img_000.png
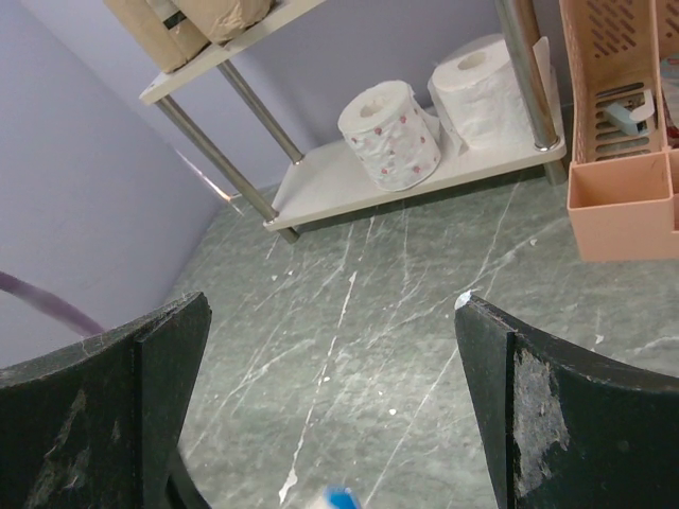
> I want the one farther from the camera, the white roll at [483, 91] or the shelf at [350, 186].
shelf
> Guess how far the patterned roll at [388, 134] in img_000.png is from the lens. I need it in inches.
21.2
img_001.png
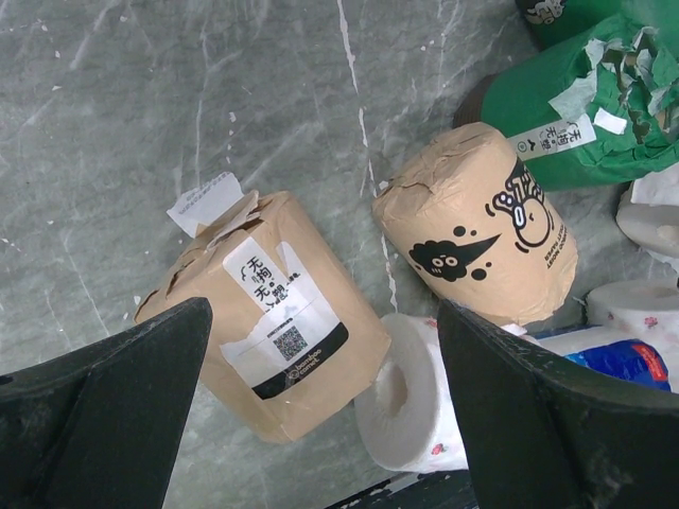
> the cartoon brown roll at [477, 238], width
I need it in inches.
4.1
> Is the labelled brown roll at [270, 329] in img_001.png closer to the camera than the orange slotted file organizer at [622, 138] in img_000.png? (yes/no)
Yes
